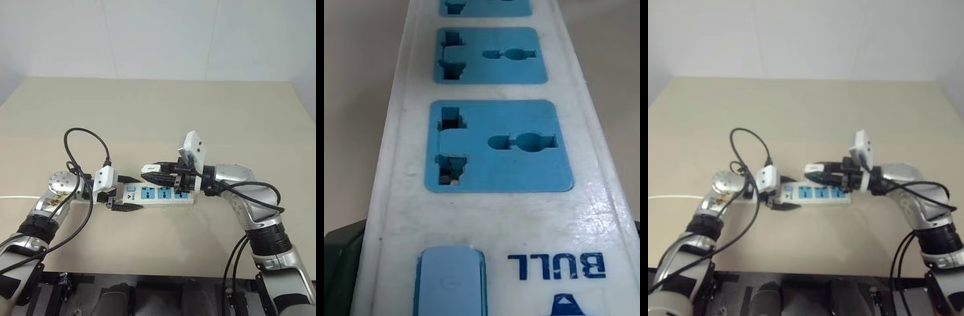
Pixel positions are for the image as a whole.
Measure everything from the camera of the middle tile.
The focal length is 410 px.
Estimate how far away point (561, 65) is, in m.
0.119
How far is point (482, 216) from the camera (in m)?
0.083
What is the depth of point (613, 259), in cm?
7.6
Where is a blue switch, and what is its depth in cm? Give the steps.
Location: (450, 296)
Endpoints: (414, 299), (486, 299)
Apparent size = 486 − 414 = 72 px
Actual size ≈ 1.2 cm
Depth = focal length × actual size ÷ apparent size = 410 × 1.2 ÷ 72 = 6.8 cm
